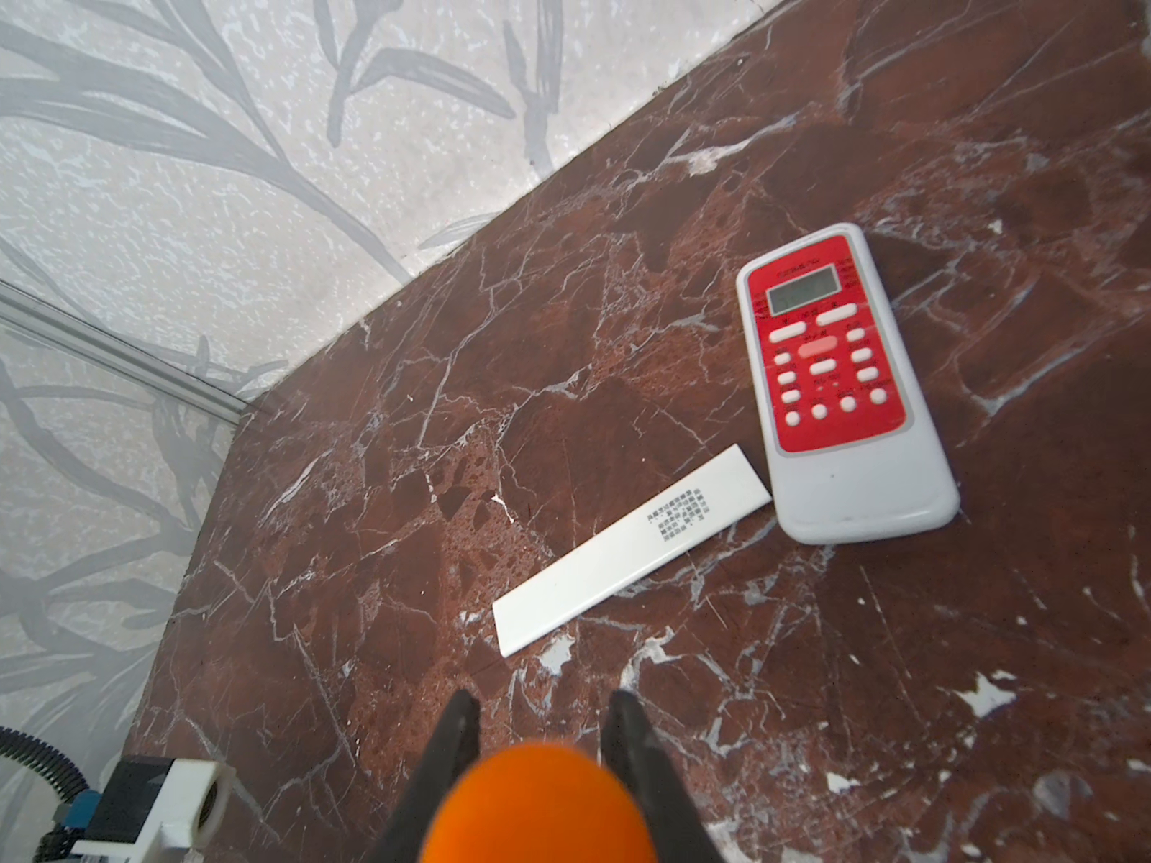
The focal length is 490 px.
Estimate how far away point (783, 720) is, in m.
0.172
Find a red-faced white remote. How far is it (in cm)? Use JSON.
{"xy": [863, 483], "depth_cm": 17.3}
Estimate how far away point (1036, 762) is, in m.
0.134
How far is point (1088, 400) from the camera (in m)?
0.157
